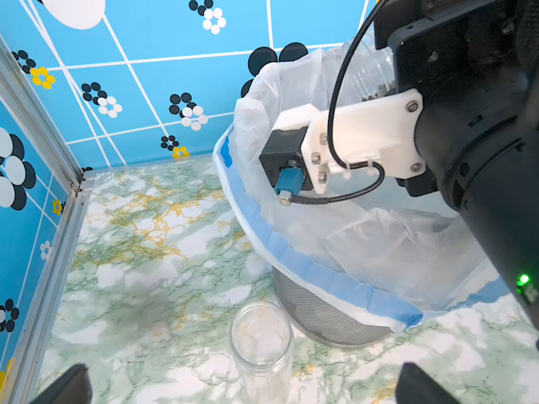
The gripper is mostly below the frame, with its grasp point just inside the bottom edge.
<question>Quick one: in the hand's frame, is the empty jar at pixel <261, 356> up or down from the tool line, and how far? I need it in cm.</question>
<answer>12.6 cm down.</answer>
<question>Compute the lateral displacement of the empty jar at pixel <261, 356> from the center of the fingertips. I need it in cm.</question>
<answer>2.0 cm to the right.</answer>
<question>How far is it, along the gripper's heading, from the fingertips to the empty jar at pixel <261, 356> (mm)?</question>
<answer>108 mm.</answer>
